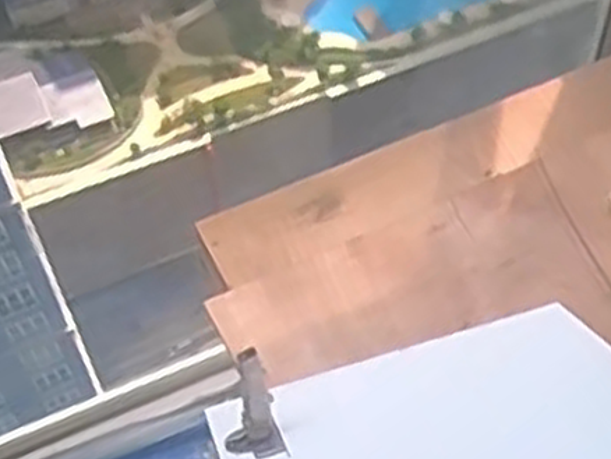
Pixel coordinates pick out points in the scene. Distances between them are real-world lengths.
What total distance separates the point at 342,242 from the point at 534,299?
0.18 metres

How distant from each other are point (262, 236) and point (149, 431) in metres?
0.65

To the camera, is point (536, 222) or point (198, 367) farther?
point (198, 367)

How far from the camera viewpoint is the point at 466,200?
3.243 ft

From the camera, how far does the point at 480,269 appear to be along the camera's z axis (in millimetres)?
942

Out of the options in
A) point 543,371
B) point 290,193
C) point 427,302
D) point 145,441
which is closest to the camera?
point 543,371

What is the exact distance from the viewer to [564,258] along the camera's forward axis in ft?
3.09

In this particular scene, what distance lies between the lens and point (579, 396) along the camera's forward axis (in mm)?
814

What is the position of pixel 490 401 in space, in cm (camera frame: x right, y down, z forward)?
(14.7, 13.6, 82.5)

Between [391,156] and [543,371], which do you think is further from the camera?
[391,156]

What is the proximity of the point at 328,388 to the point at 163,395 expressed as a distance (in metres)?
0.74

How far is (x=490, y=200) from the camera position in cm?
98.7

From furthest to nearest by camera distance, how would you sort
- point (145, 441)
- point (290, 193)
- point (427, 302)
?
point (145, 441)
point (290, 193)
point (427, 302)

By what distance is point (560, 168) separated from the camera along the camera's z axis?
1.00 metres

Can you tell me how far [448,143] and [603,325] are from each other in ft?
0.80

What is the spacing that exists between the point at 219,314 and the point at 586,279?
1.074 ft

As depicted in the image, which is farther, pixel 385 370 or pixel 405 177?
pixel 405 177

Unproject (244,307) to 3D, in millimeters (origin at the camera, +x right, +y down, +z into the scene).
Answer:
(-53, 69, 925)

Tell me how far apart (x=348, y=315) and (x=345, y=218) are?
0.339 ft

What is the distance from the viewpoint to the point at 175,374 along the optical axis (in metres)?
1.54

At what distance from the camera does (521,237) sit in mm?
960

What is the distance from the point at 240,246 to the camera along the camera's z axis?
98.7 centimetres

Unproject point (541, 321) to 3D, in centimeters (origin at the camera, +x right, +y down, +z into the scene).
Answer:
(19.8, 7.7, 87.2)
